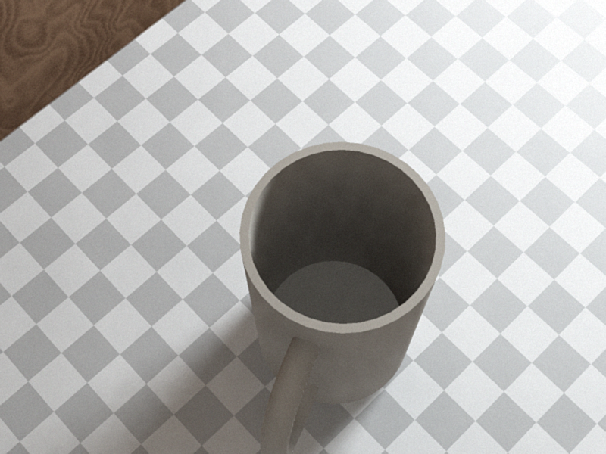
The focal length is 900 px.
Straight-line distance, the mug seen at (338, 268) to the point at (235, 222): 53mm.
Straight-line distance, the point at (457, 226) to the point at (254, 70): 127mm.
Straight-line distance, the point at (217, 357) to the point at (342, 329): 126mm.
Straight-line distance, the point at (382, 311) to the point at (366, 194): 81mm.
The image puts the mug seen at (338, 268) at a depth of 401mm.
When the point at (366, 194) and the point at (382, 311) are compared by camera distance, the farther is the point at (382, 311).
From where the picture was taken, the point at (254, 70) is about 445mm away.
